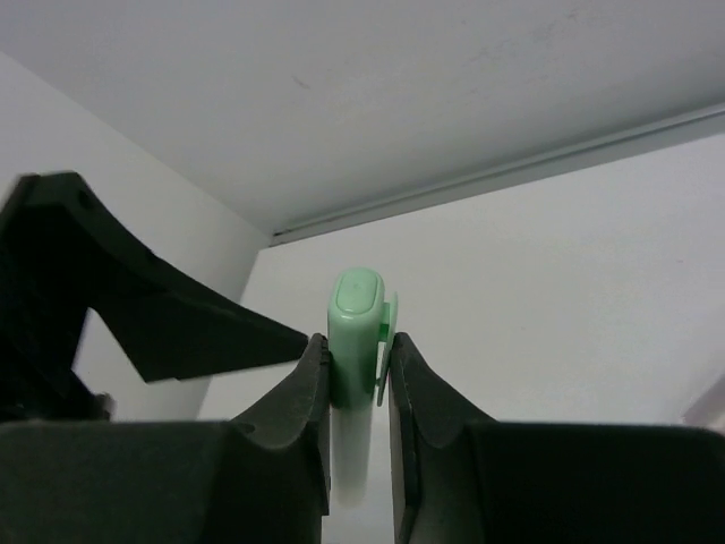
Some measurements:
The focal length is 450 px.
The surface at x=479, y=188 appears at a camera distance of 0.588 meters.
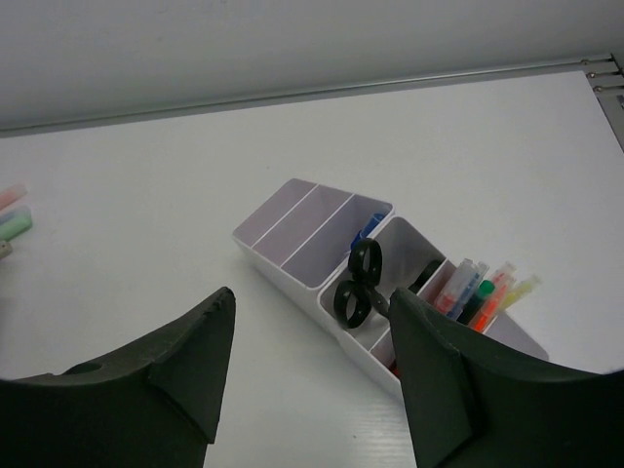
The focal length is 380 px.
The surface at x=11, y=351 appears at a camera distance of 0.446 meters.
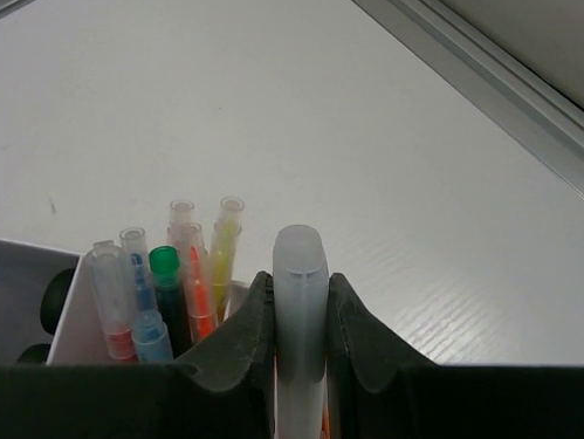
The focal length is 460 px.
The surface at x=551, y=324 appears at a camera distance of 0.237 meters.
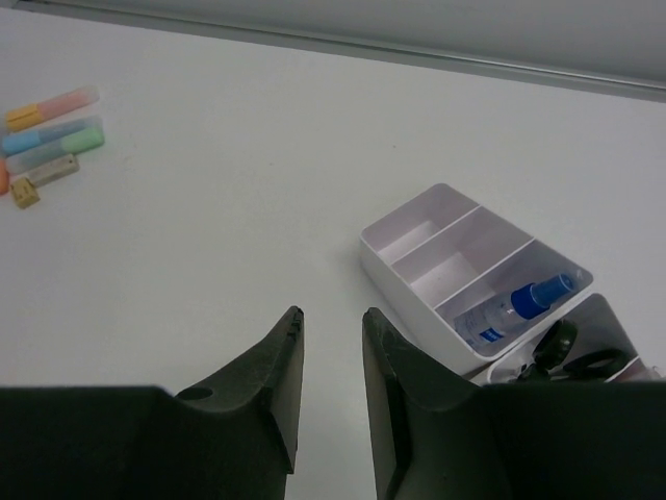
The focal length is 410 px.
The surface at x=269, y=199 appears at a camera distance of 0.453 meters.
